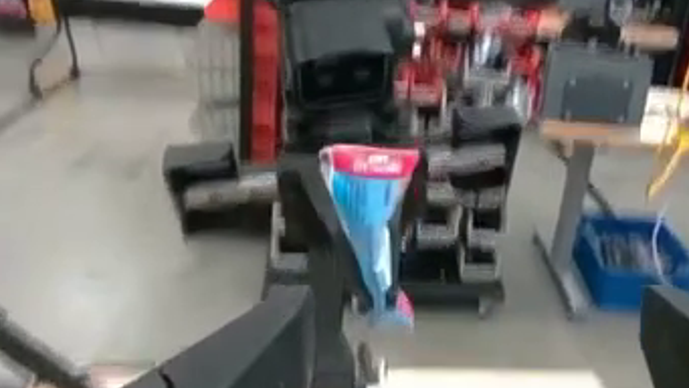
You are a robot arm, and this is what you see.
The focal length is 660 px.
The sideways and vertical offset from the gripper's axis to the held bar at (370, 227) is 1.2 inches left and 2.3 inches down.
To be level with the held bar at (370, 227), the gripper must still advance 6.8 inches.
